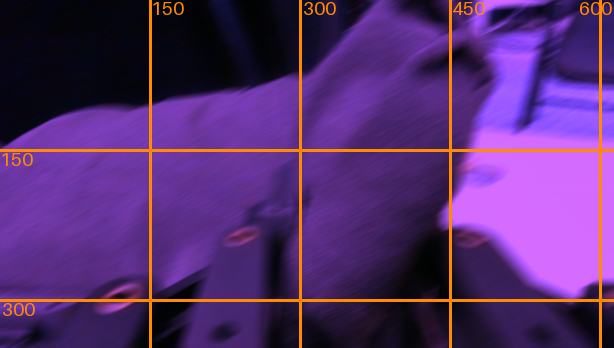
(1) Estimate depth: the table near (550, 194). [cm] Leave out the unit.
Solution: 35.1
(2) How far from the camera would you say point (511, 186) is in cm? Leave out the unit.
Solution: 37.2
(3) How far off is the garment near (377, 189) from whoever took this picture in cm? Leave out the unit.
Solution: 6.7
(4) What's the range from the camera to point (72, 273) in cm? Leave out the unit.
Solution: 12.5
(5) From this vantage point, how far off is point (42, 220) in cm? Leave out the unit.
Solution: 13.6
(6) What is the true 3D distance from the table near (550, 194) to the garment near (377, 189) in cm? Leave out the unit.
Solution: 38.5
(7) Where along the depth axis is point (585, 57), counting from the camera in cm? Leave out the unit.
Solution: 76.6
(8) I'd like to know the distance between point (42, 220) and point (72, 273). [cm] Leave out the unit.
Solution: 3.1
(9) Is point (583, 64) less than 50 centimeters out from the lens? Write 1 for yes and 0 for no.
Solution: 0
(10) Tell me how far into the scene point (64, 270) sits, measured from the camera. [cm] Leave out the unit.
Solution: 12.7
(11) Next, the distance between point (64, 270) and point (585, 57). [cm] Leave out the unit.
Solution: 106.0
